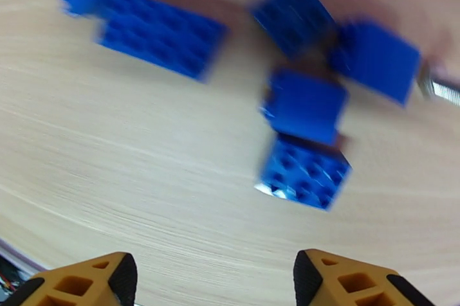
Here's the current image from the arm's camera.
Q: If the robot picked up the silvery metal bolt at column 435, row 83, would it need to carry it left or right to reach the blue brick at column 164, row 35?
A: Left.
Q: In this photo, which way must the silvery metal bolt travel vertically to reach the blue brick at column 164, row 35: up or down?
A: Up.
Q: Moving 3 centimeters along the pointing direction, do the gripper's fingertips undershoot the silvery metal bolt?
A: Yes.
